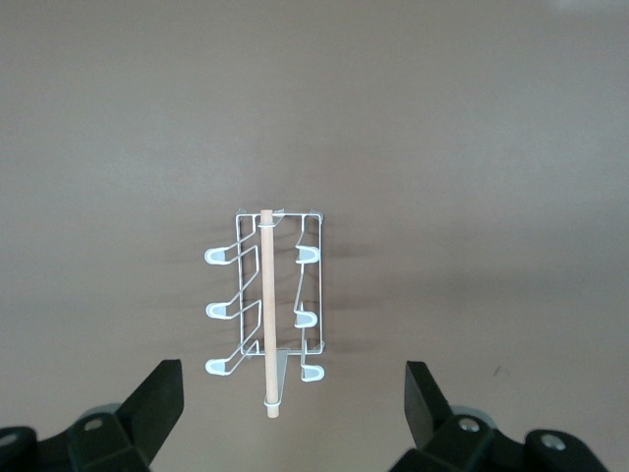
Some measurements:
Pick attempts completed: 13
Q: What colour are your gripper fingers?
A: Black
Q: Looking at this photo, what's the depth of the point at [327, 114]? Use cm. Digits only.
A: 58.2
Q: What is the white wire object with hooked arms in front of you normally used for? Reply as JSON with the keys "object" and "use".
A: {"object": "wire rack", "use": "hanging or holding items such as cups"}
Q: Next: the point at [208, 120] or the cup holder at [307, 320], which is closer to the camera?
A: cup holder at [307, 320]
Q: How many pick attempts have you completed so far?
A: 13 pick attempts
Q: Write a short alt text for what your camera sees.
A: Wire rack with a wooden rod between gripper fingers
